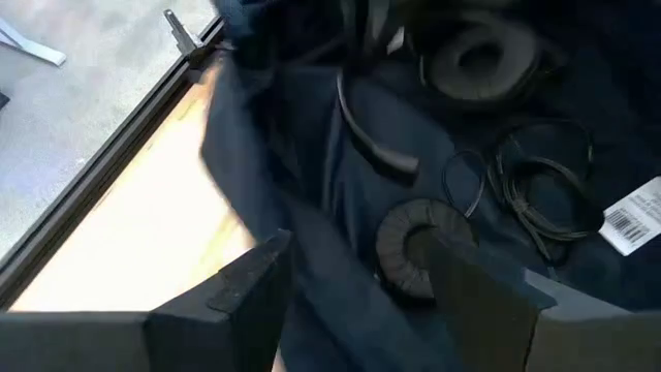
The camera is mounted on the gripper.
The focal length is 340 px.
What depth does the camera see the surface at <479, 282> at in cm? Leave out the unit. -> 7.4
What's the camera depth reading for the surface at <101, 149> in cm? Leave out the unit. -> 32.6
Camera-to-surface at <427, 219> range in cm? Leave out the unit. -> 23.5
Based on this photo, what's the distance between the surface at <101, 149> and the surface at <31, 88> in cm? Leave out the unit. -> 230.4
